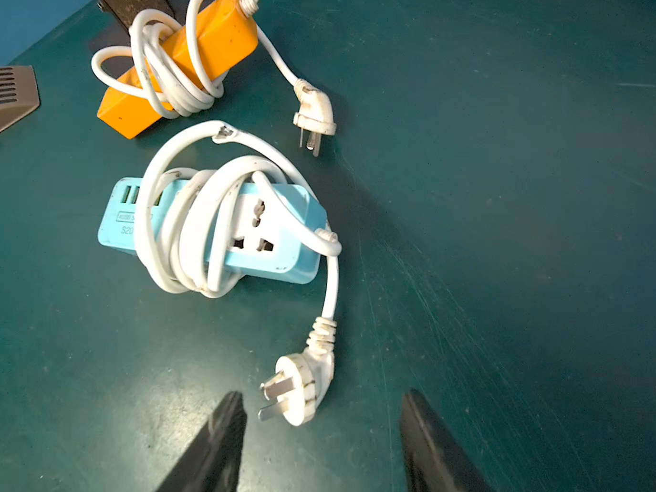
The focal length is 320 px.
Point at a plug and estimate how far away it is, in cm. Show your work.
Pixel: (315, 114)
Edge pixels: (293, 121), (332, 111)
Apparent size = √((332 − 293)² + (121 − 111)²) = 40 px
Actual size ≈ 3.2 cm
Depth = focal length × actual size / apparent size = 320 × 3.2 / 40 = 25.6 cm
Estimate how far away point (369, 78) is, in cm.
29.5
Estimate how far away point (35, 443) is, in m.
0.229
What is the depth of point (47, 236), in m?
0.304
